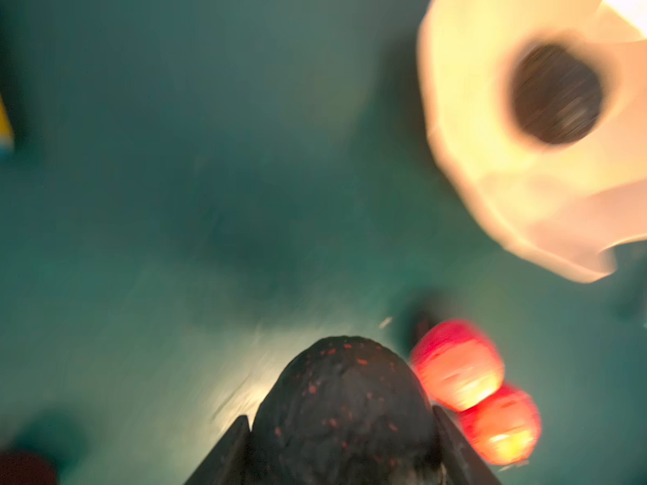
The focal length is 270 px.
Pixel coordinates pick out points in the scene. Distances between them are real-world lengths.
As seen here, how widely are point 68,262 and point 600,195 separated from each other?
0.392 meters

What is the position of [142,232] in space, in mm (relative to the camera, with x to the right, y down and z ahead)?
(-115, -6, 181)

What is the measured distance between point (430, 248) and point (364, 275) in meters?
0.063

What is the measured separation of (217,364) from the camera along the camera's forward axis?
0.192 meters

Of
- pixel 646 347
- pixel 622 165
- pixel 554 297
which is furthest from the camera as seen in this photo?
pixel 646 347

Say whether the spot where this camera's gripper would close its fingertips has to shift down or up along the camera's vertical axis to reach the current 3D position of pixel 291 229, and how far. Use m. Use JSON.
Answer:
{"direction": "up", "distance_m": 0.061}

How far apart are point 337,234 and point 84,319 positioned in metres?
0.170

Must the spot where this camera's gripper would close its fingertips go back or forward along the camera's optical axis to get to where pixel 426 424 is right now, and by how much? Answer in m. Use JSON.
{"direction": "back", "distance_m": 0.025}

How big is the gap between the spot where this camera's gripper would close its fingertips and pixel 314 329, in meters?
0.113

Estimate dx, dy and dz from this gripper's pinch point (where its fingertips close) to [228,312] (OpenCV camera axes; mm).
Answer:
(-71, -7, 99)

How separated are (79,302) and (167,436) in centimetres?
10.0

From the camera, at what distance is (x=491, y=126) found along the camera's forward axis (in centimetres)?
21.7

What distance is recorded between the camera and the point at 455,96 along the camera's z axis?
0.654ft

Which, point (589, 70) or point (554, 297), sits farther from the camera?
point (554, 297)

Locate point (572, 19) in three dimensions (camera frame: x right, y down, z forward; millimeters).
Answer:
(201, -169, 213)

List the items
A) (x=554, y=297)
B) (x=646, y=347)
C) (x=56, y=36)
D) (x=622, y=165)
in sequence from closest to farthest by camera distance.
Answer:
(x=56, y=36), (x=622, y=165), (x=554, y=297), (x=646, y=347)

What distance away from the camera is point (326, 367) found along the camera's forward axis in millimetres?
71

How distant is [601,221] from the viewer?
0.204 meters

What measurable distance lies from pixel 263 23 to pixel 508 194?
8.60 inches

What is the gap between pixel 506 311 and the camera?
24.2 centimetres

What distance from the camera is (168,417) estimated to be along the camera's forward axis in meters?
0.186

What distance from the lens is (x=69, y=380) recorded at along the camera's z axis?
17.5 cm

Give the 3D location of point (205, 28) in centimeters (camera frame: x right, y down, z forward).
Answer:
(-7.6, -13.1, 18.6)

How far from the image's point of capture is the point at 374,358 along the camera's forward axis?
0.074m

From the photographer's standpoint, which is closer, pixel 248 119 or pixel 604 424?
pixel 248 119

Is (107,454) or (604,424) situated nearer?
(107,454)

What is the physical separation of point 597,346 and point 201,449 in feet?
1.257
